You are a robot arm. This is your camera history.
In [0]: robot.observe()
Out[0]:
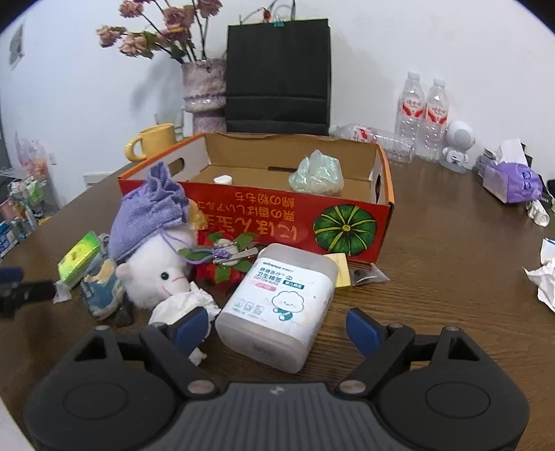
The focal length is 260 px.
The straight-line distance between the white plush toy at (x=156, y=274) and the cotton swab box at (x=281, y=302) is 11 centimeters.
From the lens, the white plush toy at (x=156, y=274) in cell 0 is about 19 centimeters away.
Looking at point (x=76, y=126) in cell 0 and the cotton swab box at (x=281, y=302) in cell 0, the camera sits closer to the cotton swab box at (x=281, y=302) in cell 0.
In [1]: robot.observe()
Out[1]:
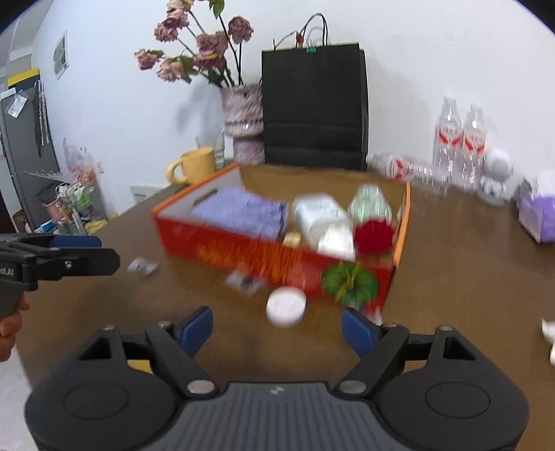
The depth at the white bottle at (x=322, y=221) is 34 centimeters.
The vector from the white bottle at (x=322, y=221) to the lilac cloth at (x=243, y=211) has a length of 12 centimeters.
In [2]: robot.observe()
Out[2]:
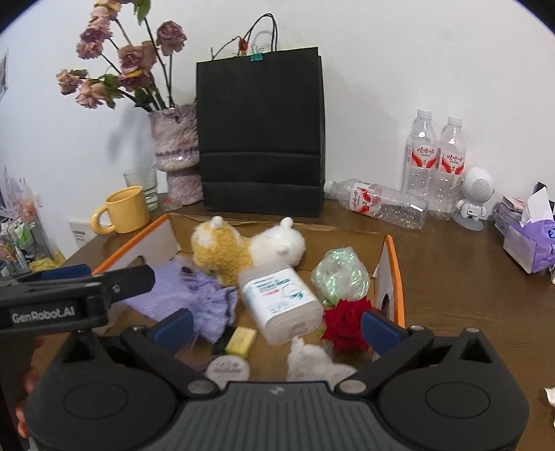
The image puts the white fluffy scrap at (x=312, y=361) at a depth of 20 centimeters.
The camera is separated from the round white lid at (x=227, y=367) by 22 centimeters.
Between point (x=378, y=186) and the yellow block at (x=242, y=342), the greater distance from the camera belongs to point (x=378, y=186).
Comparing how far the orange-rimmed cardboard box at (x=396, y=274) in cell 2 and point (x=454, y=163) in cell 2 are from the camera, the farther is point (x=454, y=163) in cell 2.
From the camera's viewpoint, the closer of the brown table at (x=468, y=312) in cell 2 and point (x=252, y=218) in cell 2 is the brown table at (x=468, y=312) in cell 2.
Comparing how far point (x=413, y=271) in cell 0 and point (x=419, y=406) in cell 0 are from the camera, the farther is point (x=413, y=271) in cell 0.
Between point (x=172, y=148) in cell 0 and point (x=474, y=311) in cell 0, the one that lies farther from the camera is point (x=172, y=148) in cell 0.
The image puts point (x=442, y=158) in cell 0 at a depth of 55 centimeters.
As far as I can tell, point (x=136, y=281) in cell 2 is 15 centimeters from the camera.
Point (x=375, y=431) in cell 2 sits 4 centimeters from the camera.
